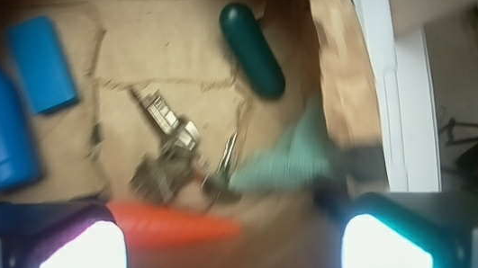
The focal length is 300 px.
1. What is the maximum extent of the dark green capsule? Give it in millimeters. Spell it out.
seventy-four millimetres
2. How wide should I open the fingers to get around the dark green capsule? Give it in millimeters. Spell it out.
twenty-four millimetres
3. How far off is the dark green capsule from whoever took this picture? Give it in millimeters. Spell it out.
two hundred five millimetres
